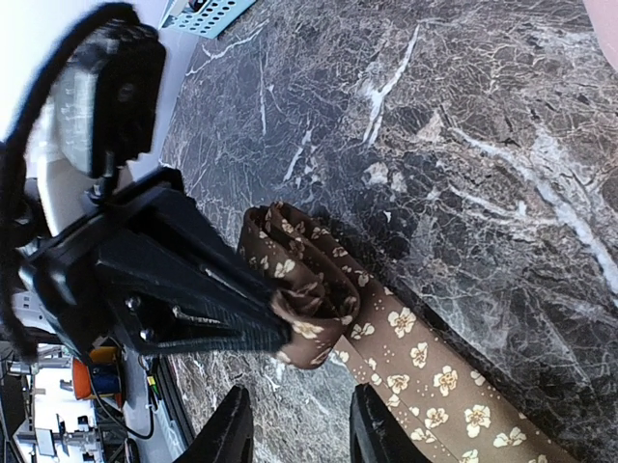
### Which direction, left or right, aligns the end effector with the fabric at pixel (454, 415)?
Right.

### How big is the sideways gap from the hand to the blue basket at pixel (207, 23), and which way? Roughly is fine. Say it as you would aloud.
Left one hundred twenty-one millimetres.

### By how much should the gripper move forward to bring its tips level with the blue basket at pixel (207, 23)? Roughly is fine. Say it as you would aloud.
Three hundred seventy-six millimetres.

